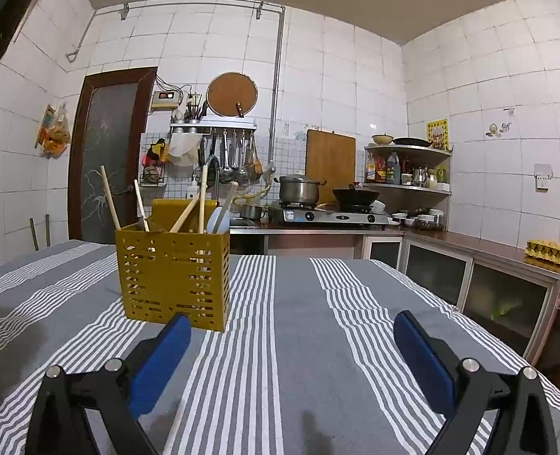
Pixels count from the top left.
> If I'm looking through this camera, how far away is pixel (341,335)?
0.294m.
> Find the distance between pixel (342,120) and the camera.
1.884m.
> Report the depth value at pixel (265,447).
0.128m.
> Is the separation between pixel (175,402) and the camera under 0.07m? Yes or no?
No.
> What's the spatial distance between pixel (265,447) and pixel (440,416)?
0.153m.
